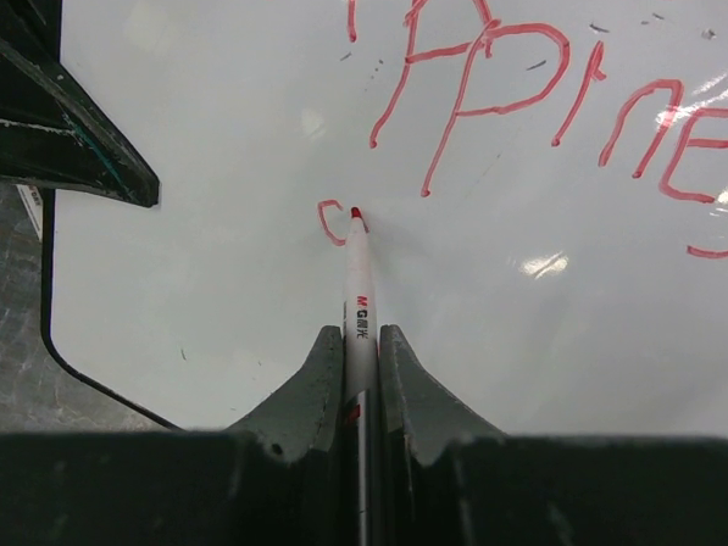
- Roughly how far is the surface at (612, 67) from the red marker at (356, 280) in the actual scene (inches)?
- 3.7 inches
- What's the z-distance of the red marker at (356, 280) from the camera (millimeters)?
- 161 millimeters
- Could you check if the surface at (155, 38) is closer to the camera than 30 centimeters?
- yep
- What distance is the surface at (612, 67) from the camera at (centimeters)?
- 14.3 centimeters
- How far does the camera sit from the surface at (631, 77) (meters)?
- 0.143 meters
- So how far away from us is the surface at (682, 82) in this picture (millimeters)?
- 140 millimeters
